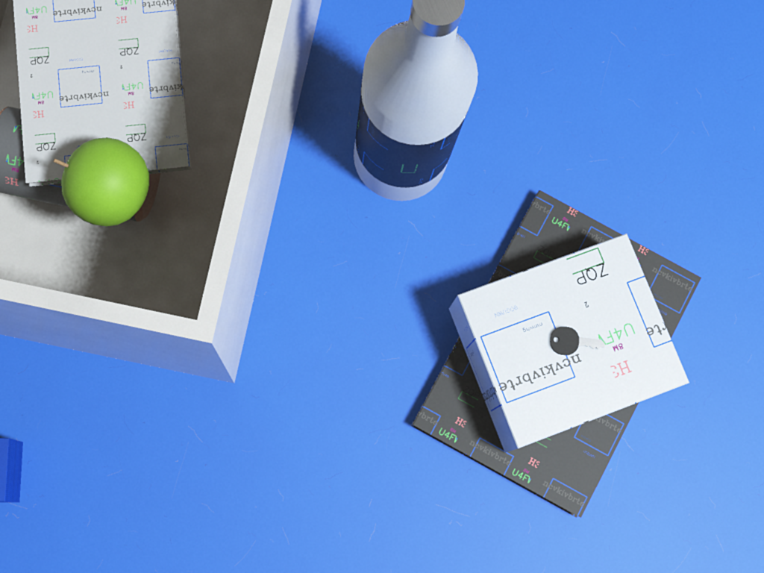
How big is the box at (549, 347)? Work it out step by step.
True size ~ 14.4 cm
Edges: (475, 376), (656, 307)
Apparent size = sqrt((656 - 475)**2 + (376 - 307)**2) = 194 px
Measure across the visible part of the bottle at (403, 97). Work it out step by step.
True size ~ 7.4 cm
Edges: (360, 92), (469, 105)
Apparent size = sqrt((469 - 360)**2 + (105 - 92)**2) = 110 px
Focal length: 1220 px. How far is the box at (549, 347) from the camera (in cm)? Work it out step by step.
Depth = focal length * true size / apparent size = 1220 * 14.4 / 194 = 90.6 cm
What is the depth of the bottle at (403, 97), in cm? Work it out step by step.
Depth = focal length * true size / apparent size = 1220 * 7.4 / 110 = 82.1 cm
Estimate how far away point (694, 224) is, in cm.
99.1
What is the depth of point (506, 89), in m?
1.004
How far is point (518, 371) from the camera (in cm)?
88.3
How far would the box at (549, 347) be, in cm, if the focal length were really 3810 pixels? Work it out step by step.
Depth = focal length * true size / apparent size = 3810 * 14.4 / 194 = 282.8 cm
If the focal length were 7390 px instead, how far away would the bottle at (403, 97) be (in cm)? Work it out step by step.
Depth = focal length * true size / apparent size = 7390 * 7.4 / 110 = 497.1 cm
